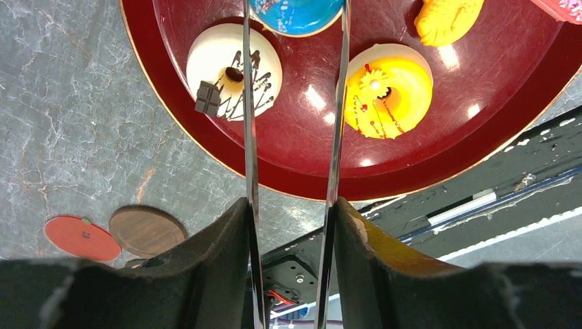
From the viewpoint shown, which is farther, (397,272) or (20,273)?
(397,272)

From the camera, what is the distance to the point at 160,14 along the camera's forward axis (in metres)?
0.204

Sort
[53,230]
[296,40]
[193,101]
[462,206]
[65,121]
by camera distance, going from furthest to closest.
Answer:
[53,230], [462,206], [65,121], [193,101], [296,40]

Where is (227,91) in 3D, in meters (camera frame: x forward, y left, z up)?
(0.212, 0.049, 0.053)

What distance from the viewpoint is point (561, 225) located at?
0.318 meters

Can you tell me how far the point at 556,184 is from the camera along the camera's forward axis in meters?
0.283

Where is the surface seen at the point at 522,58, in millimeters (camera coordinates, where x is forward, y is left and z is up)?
(214, -166, 78)

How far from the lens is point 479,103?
9.31 inches

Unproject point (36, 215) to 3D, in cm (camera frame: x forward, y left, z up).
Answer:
(33.9, 29.9, -5.8)

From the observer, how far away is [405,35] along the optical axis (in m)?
0.208

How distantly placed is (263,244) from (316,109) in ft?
0.621

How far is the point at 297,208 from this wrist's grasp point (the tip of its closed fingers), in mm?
173

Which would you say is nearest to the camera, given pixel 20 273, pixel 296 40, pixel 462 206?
pixel 20 273

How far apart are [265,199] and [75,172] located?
195mm

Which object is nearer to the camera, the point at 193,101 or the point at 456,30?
the point at 456,30

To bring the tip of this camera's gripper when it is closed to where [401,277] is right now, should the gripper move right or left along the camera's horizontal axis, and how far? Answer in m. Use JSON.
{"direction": "right", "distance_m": 0.020}

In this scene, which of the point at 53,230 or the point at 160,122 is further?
the point at 53,230

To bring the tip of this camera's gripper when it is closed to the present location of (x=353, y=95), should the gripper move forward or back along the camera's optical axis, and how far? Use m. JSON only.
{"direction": "forward", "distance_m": 0.056}

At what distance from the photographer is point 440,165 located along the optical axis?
262 millimetres

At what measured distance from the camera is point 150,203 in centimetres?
32.2

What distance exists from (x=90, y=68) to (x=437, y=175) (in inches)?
11.87

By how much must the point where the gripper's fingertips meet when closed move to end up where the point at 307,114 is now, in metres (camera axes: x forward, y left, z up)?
(0.099, -0.012, 0.062)

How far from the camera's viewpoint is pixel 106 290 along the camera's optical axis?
0.125 ft

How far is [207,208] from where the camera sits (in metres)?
0.324

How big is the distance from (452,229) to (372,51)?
9.04 inches

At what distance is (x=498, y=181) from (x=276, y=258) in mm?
259

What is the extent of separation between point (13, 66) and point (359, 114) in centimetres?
27.5
